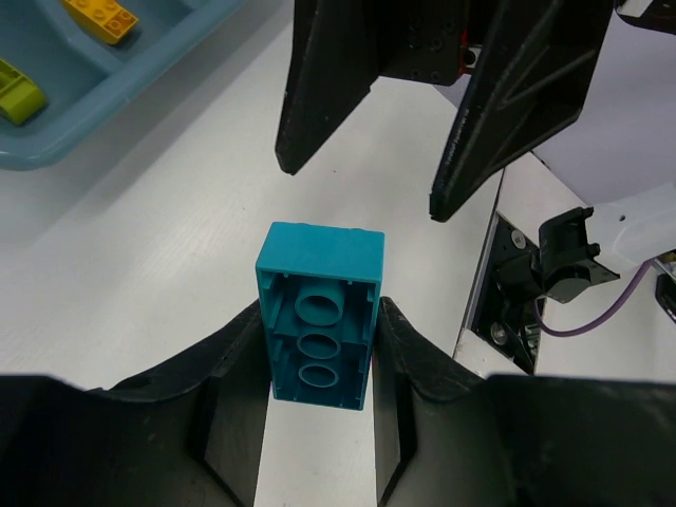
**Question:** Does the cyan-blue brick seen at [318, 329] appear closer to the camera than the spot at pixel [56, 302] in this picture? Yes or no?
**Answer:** yes

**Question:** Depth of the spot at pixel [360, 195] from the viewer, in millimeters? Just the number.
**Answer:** 489

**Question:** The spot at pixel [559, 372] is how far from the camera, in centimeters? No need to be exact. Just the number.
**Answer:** 56

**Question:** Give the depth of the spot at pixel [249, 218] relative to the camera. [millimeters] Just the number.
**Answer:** 408

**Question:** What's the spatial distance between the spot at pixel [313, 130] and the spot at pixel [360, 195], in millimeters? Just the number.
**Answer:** 331

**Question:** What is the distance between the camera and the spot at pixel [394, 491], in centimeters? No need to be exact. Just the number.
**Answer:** 8

